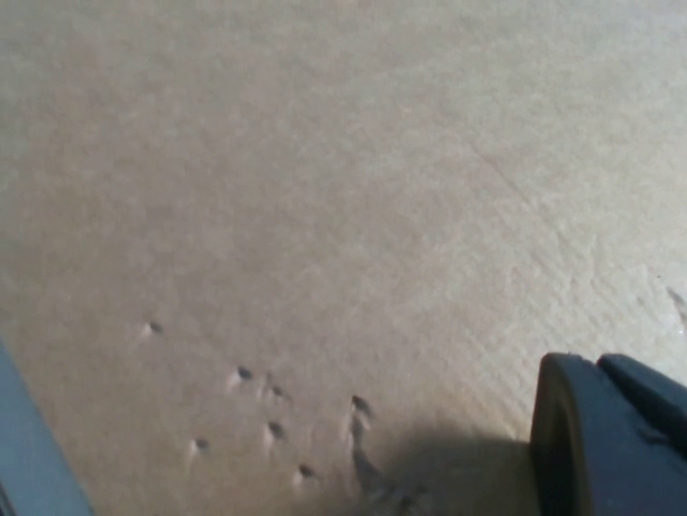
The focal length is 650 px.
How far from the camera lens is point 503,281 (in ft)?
0.48

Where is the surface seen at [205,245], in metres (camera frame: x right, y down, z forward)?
(-0.025, -0.004, 0.126)

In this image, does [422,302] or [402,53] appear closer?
[422,302]

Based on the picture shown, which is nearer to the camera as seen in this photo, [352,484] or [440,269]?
[352,484]

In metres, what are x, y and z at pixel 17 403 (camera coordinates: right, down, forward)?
(-0.048, 0.021, 0.099)

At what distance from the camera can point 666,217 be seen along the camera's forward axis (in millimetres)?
178

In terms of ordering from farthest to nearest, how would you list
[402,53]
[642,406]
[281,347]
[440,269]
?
[402,53], [440,269], [281,347], [642,406]

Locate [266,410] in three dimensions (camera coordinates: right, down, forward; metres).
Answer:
(-0.012, 0.024, 0.111)

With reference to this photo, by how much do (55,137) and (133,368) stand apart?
0.171ft

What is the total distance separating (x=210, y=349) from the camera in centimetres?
11.4

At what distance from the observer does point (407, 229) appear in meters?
0.15

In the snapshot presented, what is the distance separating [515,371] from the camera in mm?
133

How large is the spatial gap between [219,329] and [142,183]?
0.04 metres

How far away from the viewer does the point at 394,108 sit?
0.552ft

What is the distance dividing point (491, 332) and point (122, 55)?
0.10m

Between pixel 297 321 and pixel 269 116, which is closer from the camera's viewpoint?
pixel 297 321

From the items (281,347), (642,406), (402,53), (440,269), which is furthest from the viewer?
(402,53)

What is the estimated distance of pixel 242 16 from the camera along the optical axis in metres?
0.17

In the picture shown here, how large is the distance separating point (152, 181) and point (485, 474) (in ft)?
0.28

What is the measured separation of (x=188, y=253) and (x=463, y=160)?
7.7 centimetres

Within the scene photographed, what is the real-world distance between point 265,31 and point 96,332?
9.5cm

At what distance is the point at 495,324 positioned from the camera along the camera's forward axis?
0.14m

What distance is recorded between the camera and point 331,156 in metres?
0.15
